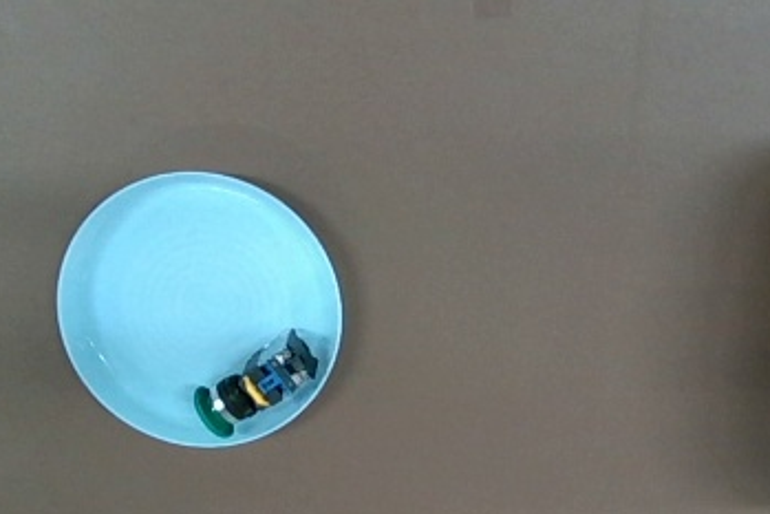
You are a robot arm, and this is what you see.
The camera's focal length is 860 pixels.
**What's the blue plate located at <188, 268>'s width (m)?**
Somewhere near 0.185 m.

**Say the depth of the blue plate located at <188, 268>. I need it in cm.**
56.1 cm, roughly.

